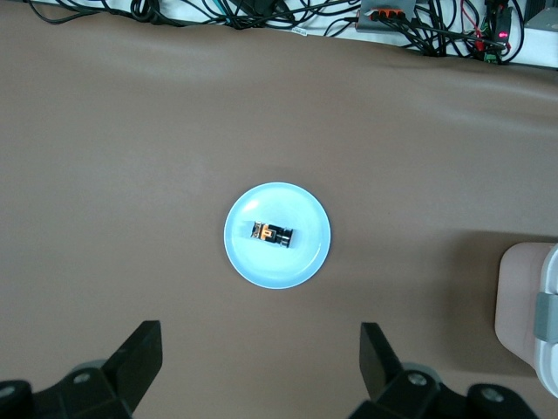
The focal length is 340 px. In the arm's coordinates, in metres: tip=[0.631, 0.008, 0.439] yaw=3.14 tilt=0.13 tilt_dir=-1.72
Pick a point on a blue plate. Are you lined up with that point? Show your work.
Blue plate: pixel (274, 266)
Where the gripper would land: (272, 257)
Gap right in the image ≈ 0.003 m
Gap up in the image ≈ -0.017 m
Image right, in the arm's axes = (cos(yaw), sin(yaw)) = (cos(3.14), sin(3.14)) = (-1.000, 0.002)
Image up, in the arm's axes = (-sin(yaw), cos(yaw)) = (-0.002, -1.000)
Move = gap right * image right + gap up * image up = 0.003 * (-1.000, 0.002) + (-0.017) * (-0.002, -1.000) = (-0.003, 0.017) m
Goal = tip + move = (0.631, 0.008) + (-0.003, 0.017) = (0.628, 0.025) m
Distance to move = sqrt((-0.003)^2 + 0.017^2) = 0.017 m
Lined up (within 0.02 m)? 0.017 < 0.02, so yes
